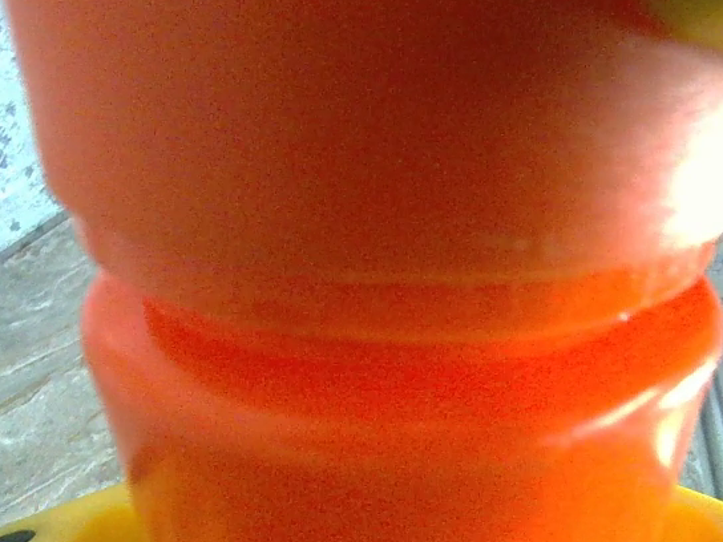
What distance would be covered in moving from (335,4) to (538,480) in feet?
0.137

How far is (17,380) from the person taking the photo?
1.363 feet

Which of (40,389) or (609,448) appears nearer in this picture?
(609,448)

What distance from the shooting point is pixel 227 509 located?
0.158 feet

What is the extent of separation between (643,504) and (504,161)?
0.132 feet

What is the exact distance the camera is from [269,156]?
0.041m

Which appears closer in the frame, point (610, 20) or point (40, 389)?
point (610, 20)

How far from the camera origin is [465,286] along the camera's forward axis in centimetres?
4.5

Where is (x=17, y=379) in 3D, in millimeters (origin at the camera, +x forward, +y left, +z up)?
(416, 269, -85)

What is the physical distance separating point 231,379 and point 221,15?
3.0cm

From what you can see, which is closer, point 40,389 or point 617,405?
point 617,405

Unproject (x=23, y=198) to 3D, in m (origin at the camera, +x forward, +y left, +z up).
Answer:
(0.508, 0.320, 0.068)

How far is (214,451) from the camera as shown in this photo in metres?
0.046

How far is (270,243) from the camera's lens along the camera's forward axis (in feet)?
0.146

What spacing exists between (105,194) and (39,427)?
0.425m

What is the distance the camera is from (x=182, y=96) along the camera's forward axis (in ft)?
0.134

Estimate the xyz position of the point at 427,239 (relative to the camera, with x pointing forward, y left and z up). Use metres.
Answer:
(0.043, -0.005, 0.003)

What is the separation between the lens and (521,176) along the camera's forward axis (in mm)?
41

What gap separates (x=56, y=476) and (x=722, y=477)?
1.981ft

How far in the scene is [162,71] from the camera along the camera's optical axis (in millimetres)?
41

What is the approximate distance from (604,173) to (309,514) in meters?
0.039
